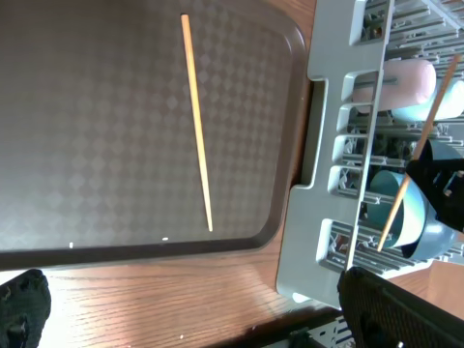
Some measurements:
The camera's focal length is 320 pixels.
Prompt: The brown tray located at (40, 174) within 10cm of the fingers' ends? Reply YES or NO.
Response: NO

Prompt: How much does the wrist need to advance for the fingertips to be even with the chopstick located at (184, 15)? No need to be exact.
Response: 0.29m

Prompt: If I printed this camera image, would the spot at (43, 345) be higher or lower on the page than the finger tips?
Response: lower

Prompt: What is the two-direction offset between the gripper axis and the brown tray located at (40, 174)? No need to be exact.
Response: left 0.13m / down 0.05m

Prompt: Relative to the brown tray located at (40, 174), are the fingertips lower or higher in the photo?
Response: lower

